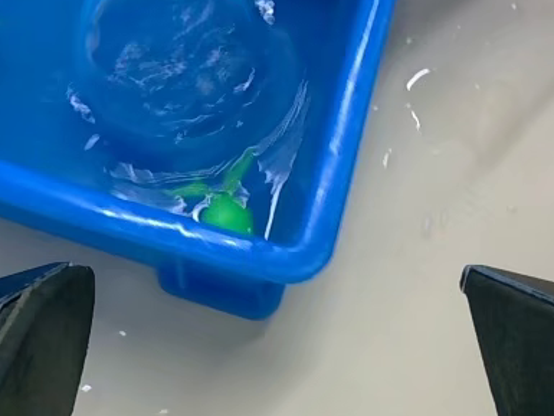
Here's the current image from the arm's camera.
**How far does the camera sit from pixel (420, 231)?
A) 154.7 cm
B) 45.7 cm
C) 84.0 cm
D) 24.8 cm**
D

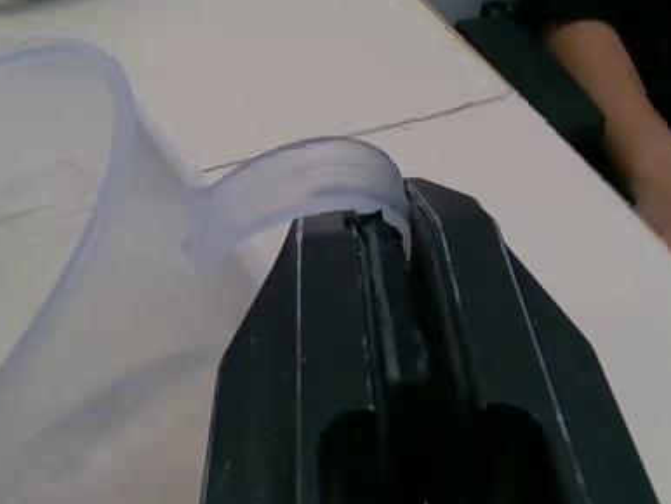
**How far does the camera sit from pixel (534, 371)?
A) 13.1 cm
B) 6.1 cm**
B

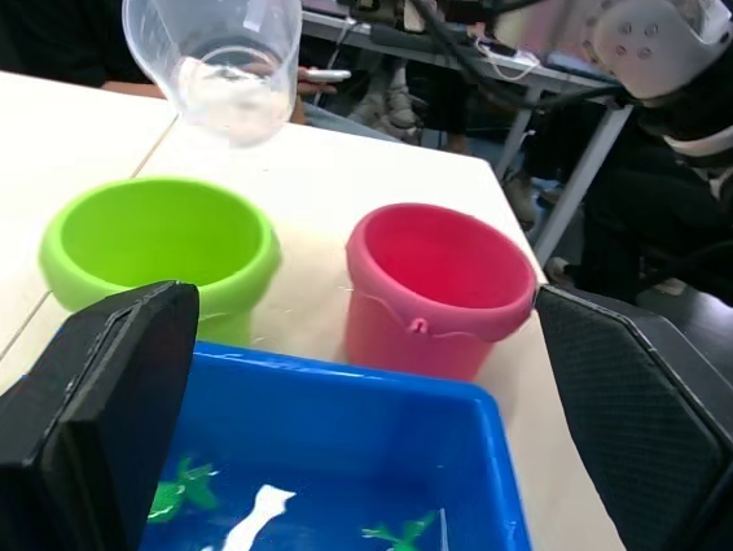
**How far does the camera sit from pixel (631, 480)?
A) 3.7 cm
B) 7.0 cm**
B

